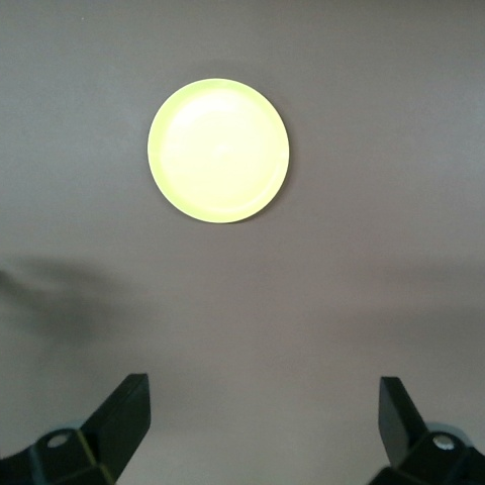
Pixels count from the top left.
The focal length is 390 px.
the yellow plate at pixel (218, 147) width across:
18 centimeters
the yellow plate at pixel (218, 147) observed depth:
52 centimeters
